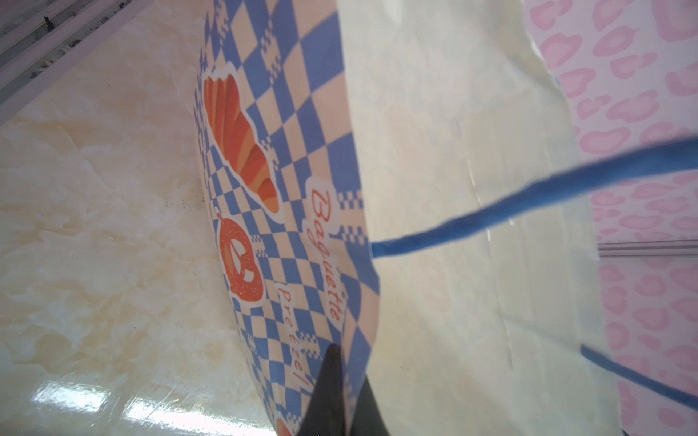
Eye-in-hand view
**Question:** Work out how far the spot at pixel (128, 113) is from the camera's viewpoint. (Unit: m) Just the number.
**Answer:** 0.278

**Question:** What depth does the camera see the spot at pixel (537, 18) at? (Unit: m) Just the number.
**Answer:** 0.407

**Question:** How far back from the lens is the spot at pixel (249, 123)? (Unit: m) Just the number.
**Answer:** 0.103

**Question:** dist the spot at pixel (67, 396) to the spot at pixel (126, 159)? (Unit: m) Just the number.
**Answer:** 0.221

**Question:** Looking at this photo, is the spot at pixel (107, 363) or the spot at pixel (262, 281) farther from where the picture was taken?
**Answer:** spot at pixel (107, 363)

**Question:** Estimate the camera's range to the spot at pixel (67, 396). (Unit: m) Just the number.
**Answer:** 0.226

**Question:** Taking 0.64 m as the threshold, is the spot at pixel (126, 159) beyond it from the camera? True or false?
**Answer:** False.

